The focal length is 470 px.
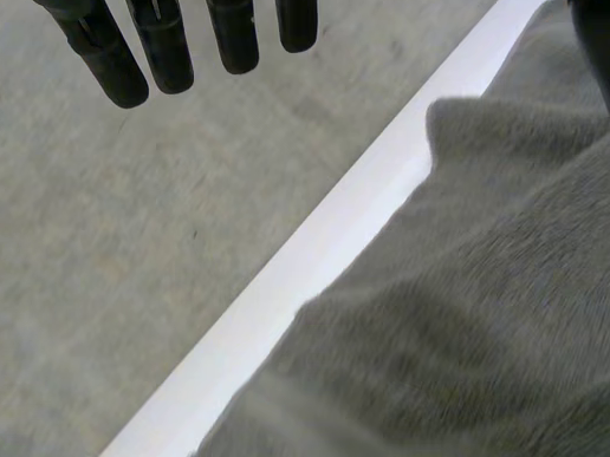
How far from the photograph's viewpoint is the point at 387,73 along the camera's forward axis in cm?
71.0

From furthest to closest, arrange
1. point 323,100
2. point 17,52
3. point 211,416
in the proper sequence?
1. point 323,100
2. point 17,52
3. point 211,416

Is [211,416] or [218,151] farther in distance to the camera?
[218,151]

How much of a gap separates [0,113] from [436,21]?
2.091 ft

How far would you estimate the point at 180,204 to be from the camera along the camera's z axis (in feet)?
1.990

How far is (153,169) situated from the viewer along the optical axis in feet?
1.945

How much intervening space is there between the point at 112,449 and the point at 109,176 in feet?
1.085

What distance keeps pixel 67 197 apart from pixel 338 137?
372 millimetres

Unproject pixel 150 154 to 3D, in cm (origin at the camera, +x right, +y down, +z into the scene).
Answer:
(-19.7, -9.5, 59.1)

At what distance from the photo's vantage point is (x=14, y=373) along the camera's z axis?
546 mm

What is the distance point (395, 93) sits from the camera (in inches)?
28.22

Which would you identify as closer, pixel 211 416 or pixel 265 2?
pixel 211 416

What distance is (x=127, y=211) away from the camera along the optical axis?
0.583m

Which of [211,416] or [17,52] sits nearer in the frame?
[211,416]

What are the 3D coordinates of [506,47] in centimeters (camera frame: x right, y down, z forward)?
(25.3, -22.7, 57.1)

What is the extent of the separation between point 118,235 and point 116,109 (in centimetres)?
15.8

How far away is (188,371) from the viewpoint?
56.9 centimetres

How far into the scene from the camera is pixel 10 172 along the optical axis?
53.6cm

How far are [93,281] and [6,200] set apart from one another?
0.136 m

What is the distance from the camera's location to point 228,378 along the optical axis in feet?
1.522

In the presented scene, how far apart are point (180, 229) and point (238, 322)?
0.482 ft

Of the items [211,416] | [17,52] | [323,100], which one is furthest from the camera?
[323,100]

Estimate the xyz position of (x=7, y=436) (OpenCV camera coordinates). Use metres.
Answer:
(-0.346, 0.243, 0.546)
